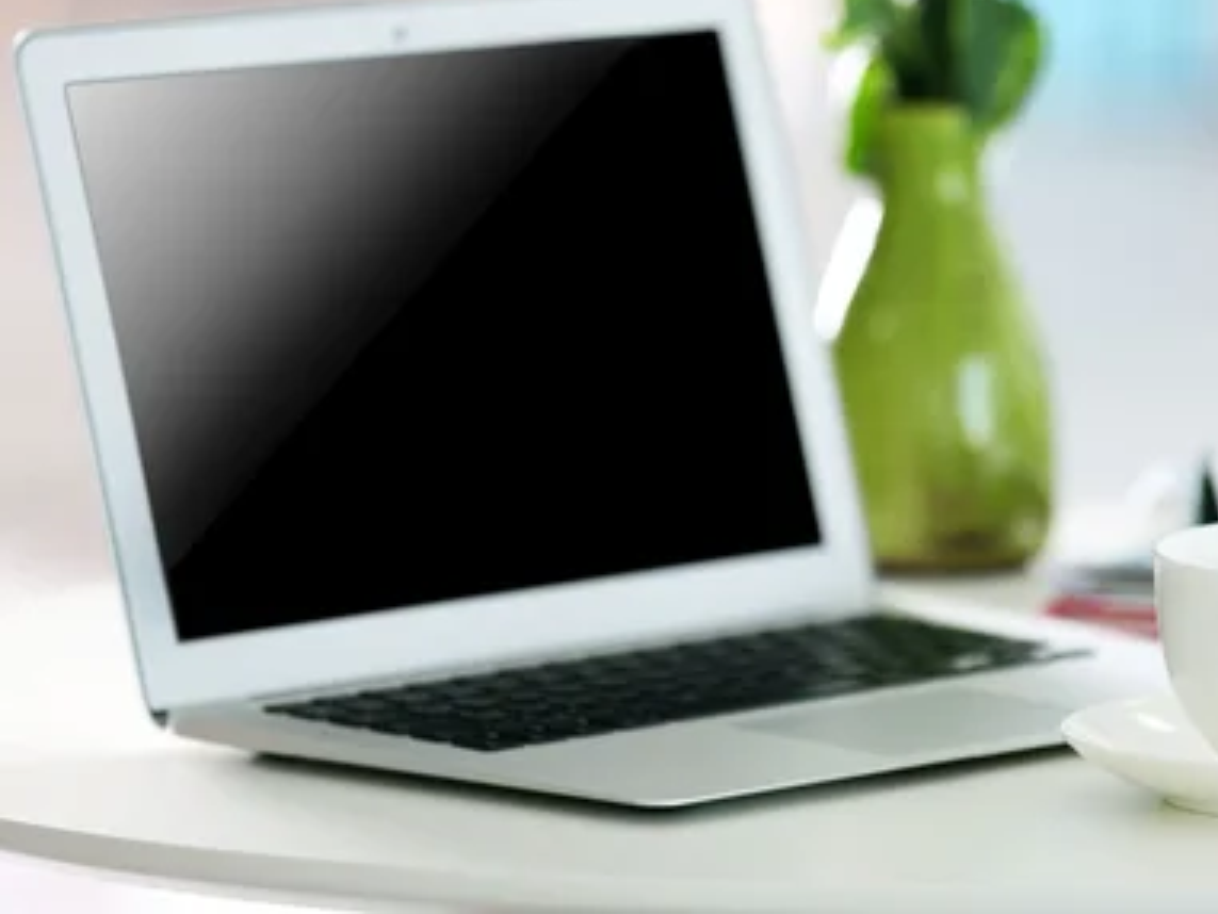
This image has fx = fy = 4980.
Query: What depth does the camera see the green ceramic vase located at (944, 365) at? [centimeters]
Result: 191.0
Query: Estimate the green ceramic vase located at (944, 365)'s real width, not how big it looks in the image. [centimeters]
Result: 7.8
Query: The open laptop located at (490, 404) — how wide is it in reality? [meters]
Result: 0.298
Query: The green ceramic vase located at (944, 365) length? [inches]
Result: 7.0
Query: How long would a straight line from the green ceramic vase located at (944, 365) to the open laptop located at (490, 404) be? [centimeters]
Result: 25.9
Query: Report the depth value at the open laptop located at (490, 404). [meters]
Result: 1.702
